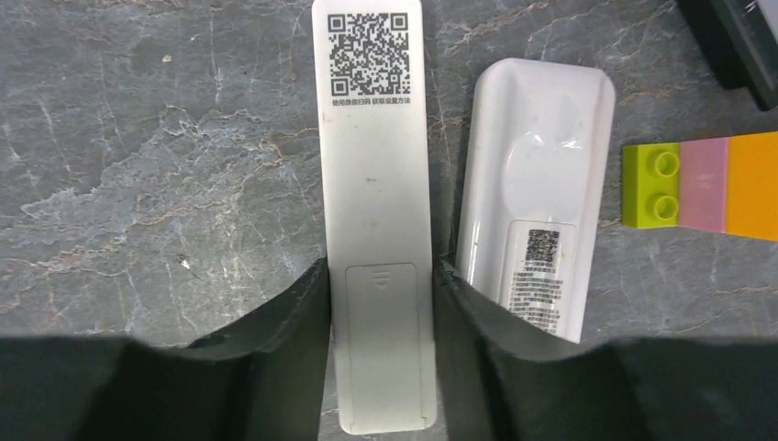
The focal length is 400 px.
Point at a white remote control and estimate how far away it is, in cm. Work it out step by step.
Position in the image: (368, 40)
Edge pixels: (326, 217), (429, 212)
Size in the image = sqrt((429 - 326)^2 + (217 - 212)^2) = 103 px
Real size ≈ 3.4 cm
Depth = focal length * real size / size in the image = 400 * 3.4 / 103 = 13.2 cm
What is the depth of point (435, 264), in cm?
15.2
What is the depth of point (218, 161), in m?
0.147
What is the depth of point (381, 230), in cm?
13.1
